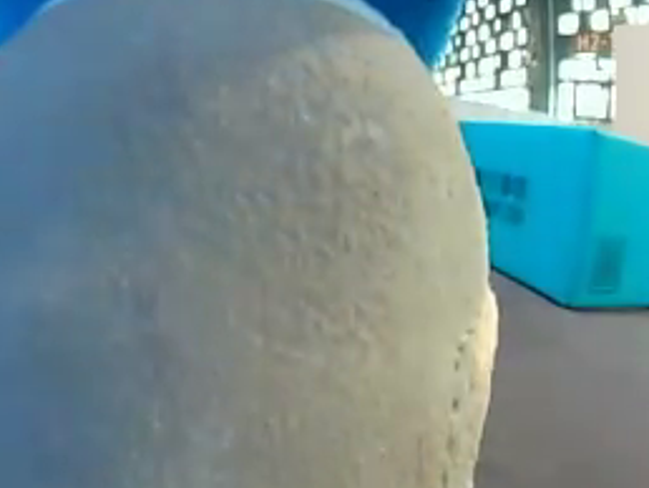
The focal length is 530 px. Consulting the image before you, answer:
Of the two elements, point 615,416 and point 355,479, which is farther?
point 615,416

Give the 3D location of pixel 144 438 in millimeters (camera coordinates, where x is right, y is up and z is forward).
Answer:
(-15, -17, 41)

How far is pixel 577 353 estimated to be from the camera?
12.10 inches

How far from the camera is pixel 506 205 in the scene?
1.600 ft

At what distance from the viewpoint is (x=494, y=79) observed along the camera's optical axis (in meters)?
6.180

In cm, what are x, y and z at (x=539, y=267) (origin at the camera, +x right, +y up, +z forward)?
(19.0, -1.6, 43.8)

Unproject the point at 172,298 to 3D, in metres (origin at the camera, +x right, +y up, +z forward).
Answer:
(-0.013, -0.005, 0.044)

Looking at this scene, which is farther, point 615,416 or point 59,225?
point 615,416

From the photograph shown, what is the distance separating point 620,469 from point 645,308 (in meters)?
0.301

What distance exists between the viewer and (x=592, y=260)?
394mm

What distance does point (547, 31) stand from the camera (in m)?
5.553

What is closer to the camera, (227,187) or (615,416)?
(227,187)

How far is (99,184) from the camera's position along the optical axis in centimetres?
4.4

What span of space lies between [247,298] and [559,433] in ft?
0.702

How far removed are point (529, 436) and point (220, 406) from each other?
0.202 m

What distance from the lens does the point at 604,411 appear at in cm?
23.2

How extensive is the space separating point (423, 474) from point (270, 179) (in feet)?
0.111

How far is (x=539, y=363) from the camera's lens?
28.7 cm

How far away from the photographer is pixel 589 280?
0.399 meters

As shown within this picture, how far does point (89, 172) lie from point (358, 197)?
0.082 feet
